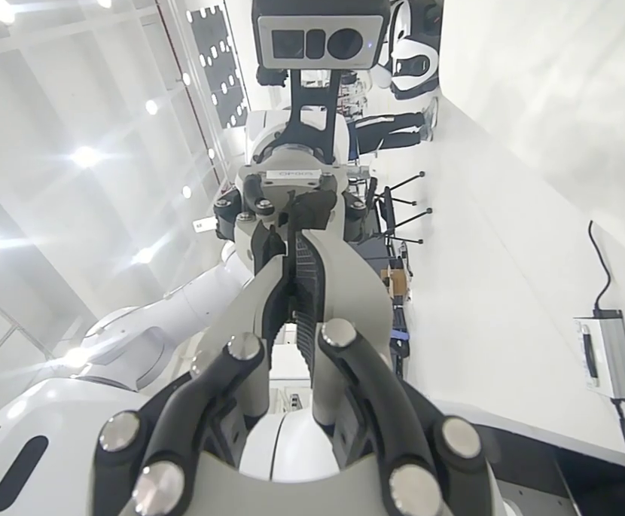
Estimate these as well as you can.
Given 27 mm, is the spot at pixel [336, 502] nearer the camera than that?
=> no
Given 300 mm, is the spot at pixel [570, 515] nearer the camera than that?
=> no
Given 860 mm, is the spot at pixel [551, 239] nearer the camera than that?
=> no
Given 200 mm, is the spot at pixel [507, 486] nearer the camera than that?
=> no
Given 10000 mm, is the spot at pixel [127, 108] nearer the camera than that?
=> yes
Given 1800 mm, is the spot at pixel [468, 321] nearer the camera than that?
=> no
